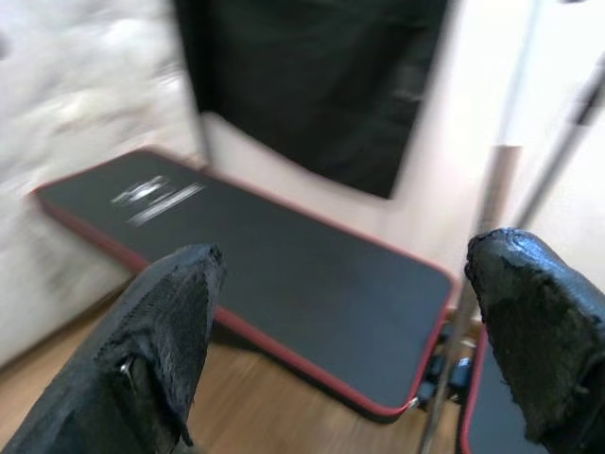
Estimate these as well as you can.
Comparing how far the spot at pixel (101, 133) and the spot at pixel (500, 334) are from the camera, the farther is the spot at pixel (101, 133).
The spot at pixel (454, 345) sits 19.0 in from the camera.
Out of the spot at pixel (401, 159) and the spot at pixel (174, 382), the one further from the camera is the spot at pixel (401, 159).
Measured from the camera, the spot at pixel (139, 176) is 31.6 in away.
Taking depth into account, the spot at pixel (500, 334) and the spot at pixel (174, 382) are 2.8 in apart.
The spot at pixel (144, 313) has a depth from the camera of 2.7 in.
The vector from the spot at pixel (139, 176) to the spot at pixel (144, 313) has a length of 31.7 in.
